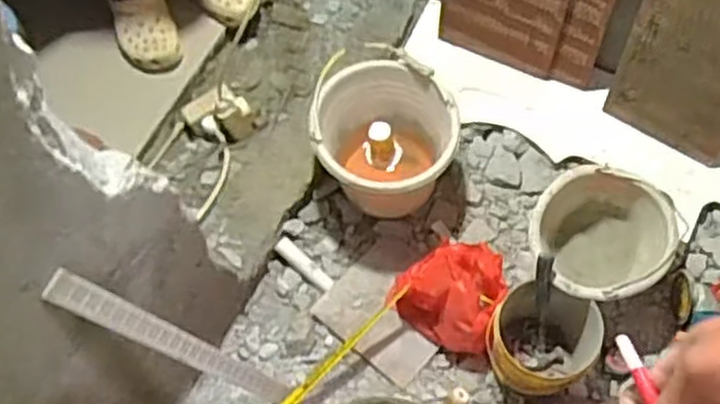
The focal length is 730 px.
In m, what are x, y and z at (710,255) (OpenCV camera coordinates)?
(0.667, 0.100, 1.313)

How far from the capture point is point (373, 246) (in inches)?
56.48

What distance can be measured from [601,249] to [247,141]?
70.6cm

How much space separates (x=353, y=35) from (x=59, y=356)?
873mm

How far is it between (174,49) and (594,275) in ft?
2.918

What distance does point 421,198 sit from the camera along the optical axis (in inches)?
56.68

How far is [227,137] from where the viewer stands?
4.792 ft

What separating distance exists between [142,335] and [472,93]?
0.799 m

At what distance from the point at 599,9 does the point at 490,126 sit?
0.998 ft

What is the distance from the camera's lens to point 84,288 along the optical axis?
906mm

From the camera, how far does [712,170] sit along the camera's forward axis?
1343 millimetres

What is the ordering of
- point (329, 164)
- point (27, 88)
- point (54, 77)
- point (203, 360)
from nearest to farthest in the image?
point (27, 88) → point (203, 360) → point (329, 164) → point (54, 77)

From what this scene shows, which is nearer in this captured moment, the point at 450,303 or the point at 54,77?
the point at 450,303

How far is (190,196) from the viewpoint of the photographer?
4.694 feet

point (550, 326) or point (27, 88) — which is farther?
point (550, 326)

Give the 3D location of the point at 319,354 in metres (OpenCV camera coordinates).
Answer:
(-0.072, 0.286, 1.361)

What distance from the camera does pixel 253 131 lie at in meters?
1.472

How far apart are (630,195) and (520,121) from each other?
28.7 cm

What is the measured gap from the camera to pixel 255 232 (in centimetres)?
139.6

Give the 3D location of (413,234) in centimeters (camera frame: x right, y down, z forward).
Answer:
(10.9, 6.7, 143.7)

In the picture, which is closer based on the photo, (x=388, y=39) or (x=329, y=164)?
(x=329, y=164)

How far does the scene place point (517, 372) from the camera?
117.9cm

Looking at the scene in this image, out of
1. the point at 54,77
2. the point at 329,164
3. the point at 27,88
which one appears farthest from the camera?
the point at 54,77
